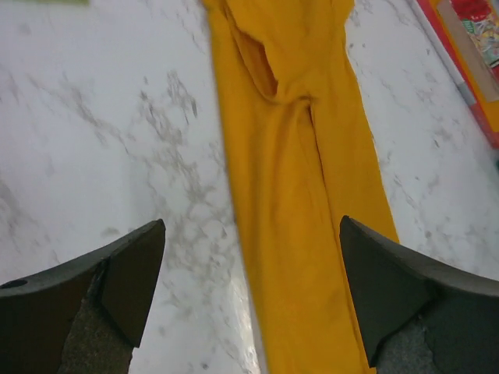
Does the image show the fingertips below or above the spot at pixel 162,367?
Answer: The fingertips appear above the spot at pixel 162,367 in the image.
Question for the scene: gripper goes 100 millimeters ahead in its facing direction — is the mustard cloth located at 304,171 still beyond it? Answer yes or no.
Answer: Yes.
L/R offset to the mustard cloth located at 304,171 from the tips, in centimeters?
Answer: The lateral offset of the mustard cloth located at 304,171 from the gripper fingertips is 6.3 centimeters right.
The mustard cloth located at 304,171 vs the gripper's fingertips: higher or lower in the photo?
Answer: The mustard cloth located at 304,171 is higher in the photo.
